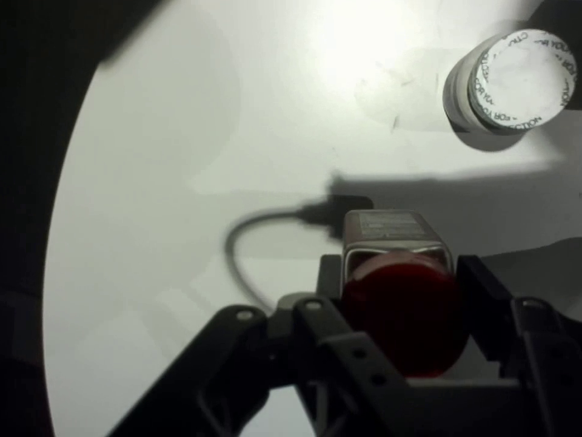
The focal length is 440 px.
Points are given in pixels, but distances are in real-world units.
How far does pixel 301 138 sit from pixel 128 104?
12.3 cm

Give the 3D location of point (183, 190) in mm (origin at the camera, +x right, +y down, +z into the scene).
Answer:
(-75, -19, 318)

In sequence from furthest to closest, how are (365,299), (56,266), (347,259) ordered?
(56,266) → (347,259) → (365,299)

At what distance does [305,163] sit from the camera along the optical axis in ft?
0.963

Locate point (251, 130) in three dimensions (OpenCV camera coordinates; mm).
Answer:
(-26, -58, 297)

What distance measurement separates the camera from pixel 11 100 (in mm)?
1253

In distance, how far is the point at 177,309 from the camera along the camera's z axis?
342 millimetres

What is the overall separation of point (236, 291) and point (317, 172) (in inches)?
4.21

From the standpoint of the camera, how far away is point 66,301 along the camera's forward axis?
0.366 m

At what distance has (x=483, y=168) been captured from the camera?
26.9cm

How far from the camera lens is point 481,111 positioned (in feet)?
0.615

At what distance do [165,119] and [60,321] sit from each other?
0.630 ft

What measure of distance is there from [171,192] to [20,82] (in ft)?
3.813

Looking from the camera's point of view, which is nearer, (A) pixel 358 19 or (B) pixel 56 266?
(A) pixel 358 19

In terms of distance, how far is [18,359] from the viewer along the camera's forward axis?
144.9 centimetres

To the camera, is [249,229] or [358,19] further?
[249,229]

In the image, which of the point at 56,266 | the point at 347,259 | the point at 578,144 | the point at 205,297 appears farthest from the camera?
the point at 56,266

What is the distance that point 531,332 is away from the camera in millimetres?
103

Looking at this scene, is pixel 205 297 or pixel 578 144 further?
pixel 205 297

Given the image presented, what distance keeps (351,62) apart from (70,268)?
0.262 meters

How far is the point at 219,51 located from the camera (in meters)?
0.289

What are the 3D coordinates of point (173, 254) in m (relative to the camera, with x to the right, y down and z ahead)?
(-0.085, 0.026, 0.332)

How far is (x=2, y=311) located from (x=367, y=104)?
59.63 inches
